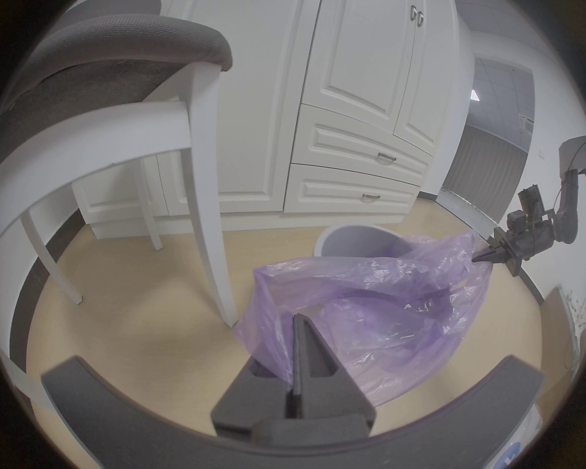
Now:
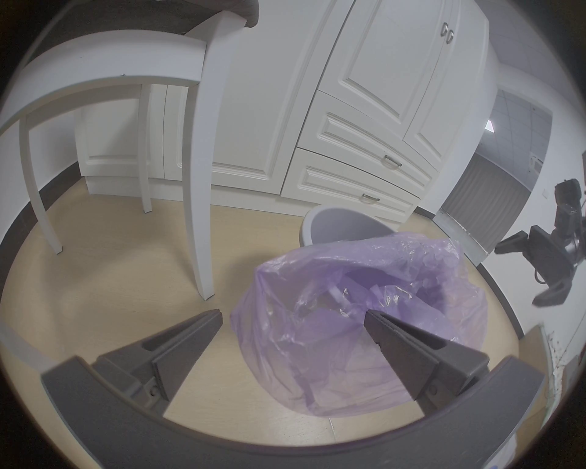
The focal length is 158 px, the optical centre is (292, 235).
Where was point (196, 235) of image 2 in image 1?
[217, 278]
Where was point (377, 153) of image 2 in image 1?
[370, 152]
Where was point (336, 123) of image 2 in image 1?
[325, 133]
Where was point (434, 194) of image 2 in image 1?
[433, 176]
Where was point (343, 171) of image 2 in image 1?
[340, 177]
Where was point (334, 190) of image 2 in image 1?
[335, 197]
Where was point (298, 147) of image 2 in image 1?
[292, 162]
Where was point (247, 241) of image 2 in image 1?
[260, 262]
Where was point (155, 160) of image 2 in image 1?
[157, 199]
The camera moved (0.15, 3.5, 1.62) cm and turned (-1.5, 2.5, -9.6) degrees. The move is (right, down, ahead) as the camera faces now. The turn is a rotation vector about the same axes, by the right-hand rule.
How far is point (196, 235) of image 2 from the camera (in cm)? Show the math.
Match in image 1: (217, 278)
Lens distortion: too large to triangulate
Estimated depth ~ 18.6 cm
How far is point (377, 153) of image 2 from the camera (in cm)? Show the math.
Match in image 1: (370, 152)
Lens distortion: too large to triangulate
Estimated depth ~ 51.6 cm
